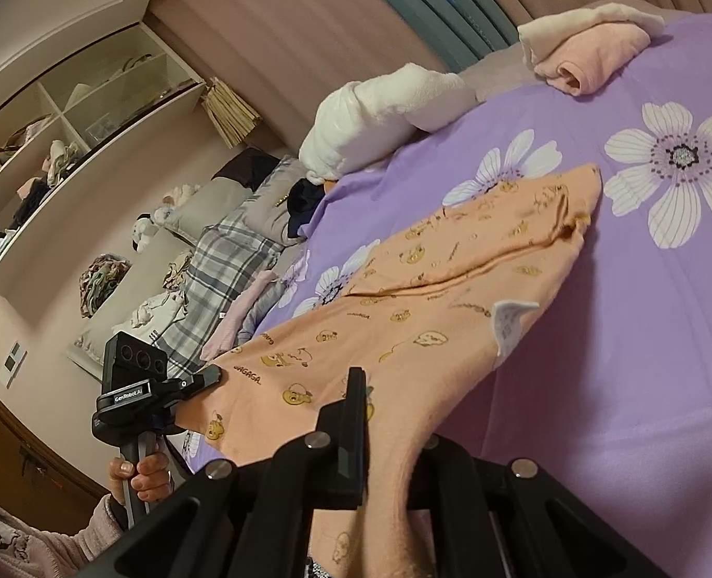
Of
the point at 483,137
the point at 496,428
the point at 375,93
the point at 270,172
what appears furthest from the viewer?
the point at 270,172

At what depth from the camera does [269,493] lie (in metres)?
0.061

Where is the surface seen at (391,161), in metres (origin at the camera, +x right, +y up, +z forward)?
(0.079, 0.291, 0.685)

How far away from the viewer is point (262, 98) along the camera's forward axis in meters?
1.549

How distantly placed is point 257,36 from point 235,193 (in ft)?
2.952

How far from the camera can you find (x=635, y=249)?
0.189 metres

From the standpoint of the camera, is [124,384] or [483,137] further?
[483,137]

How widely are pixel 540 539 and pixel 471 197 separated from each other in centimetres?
48.1

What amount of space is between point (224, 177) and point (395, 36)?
111.9cm

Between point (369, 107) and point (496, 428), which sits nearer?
point (496, 428)

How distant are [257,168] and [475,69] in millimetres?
1153

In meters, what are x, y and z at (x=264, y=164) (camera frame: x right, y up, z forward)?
(-0.494, 0.669, 1.575)

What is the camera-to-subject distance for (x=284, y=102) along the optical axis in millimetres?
1541

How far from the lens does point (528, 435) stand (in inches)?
6.81

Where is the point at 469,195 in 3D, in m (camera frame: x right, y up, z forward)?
(0.180, 0.150, 0.471)

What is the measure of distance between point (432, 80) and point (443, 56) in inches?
32.55

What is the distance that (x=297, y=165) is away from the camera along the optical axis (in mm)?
1264

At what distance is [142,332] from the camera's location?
0.935 meters

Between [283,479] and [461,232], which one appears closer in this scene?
[283,479]

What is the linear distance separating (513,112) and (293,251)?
0.821 meters

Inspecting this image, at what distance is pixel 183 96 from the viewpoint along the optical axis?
137.6 centimetres

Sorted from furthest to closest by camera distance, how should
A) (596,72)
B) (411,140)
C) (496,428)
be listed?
(411,140) → (596,72) → (496,428)

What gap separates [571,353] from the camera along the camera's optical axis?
0.189m
